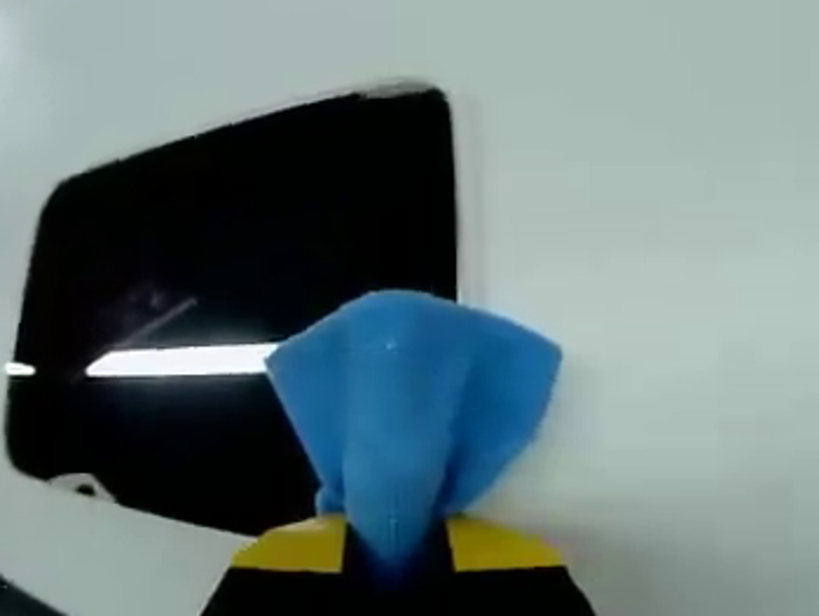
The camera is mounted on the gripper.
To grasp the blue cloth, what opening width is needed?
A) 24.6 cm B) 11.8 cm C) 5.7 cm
C)

